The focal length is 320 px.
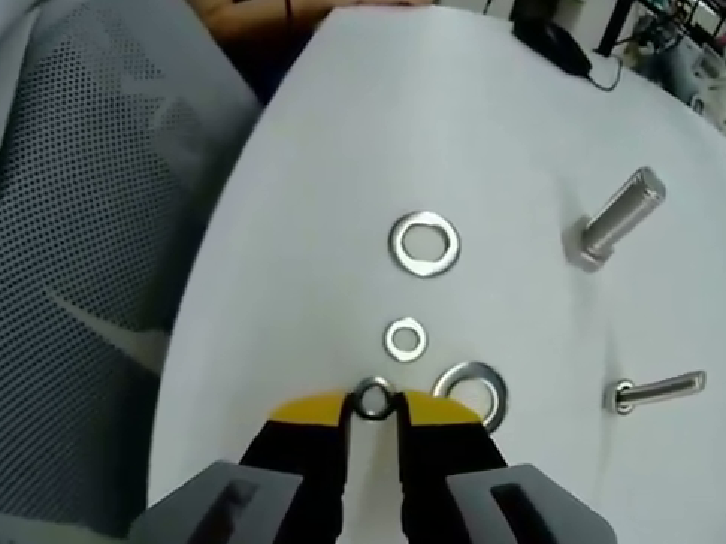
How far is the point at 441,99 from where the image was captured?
20.7 centimetres

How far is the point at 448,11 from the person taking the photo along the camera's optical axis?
295 millimetres

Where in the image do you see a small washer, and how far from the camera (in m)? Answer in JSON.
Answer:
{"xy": [374, 396], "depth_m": 0.128}

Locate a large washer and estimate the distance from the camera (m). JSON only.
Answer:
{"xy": [469, 393], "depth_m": 0.127}

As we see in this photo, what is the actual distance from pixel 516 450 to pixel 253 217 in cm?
17.7

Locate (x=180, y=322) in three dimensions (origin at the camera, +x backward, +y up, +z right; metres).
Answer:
(-0.139, -0.026, -0.092)

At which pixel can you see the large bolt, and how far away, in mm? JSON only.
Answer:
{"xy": [617, 218], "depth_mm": 116}

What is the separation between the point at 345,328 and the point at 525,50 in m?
0.35

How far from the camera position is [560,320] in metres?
0.14

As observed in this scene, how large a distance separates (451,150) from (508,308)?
10.5 cm

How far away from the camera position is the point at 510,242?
0.514 ft

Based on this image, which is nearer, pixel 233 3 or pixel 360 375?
pixel 360 375

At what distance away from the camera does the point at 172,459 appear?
0.11 m

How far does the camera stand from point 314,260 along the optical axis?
153 mm

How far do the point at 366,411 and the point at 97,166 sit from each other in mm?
187

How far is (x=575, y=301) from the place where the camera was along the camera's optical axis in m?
0.14

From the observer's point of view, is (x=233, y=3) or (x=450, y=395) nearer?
(x=450, y=395)

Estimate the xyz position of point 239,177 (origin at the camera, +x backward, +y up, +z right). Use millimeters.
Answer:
(-176, 57, -75)

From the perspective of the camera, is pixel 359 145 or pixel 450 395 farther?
pixel 359 145

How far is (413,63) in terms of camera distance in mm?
229
